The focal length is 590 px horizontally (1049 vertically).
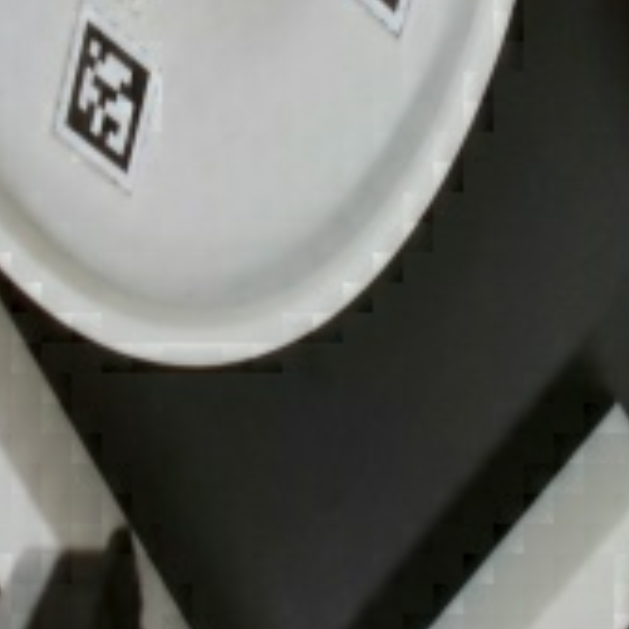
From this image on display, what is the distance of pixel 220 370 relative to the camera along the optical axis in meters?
0.206

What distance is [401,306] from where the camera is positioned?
0.656ft

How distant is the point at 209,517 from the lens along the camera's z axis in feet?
0.711

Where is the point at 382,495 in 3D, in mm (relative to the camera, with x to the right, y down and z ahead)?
(24, 36, 213)

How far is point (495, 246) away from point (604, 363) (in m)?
0.047

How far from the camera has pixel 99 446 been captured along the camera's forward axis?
212 mm

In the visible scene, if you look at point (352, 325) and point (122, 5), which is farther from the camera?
point (352, 325)

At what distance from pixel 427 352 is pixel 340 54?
6.4 cm

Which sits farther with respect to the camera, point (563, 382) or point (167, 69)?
point (563, 382)

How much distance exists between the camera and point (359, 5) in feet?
0.582

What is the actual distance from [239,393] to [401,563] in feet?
0.226

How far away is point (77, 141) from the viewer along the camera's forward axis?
18.9cm

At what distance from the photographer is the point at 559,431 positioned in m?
0.207

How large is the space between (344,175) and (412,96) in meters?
0.025

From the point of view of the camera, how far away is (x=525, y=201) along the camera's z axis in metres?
0.192

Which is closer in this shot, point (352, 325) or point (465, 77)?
point (465, 77)

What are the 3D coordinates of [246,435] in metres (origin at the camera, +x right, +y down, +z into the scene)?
(-0.024, 0.024, 0.210)
